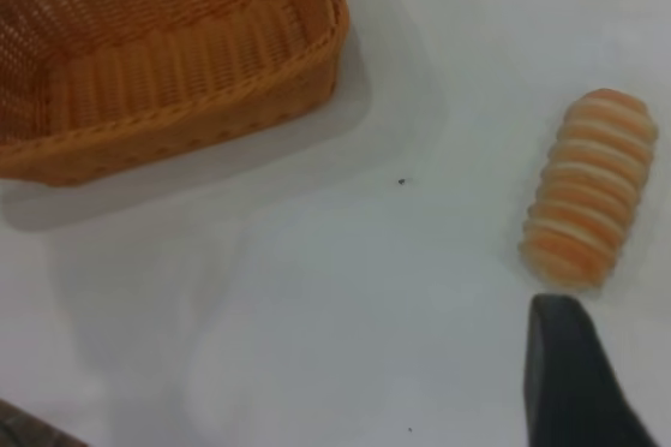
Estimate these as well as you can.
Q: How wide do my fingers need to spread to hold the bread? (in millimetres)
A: approximately 64 mm
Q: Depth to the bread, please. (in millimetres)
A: approximately 467 mm
